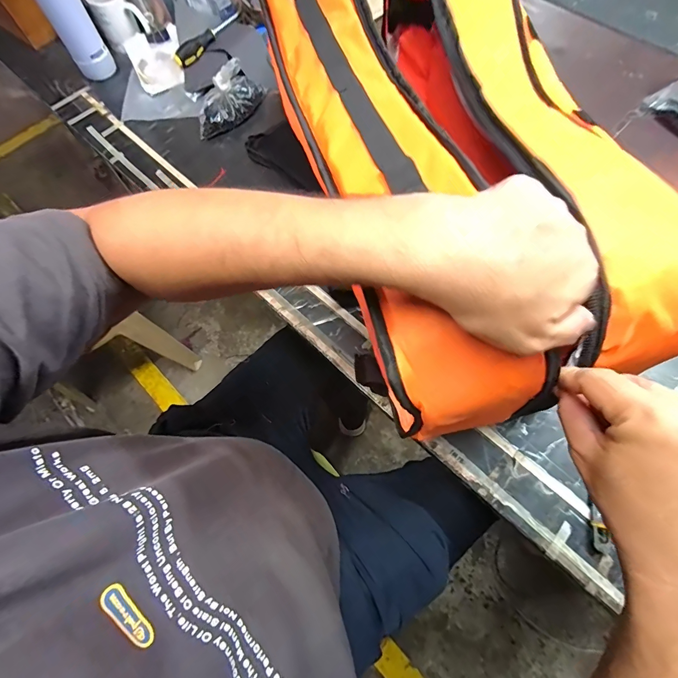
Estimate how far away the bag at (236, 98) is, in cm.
71.3
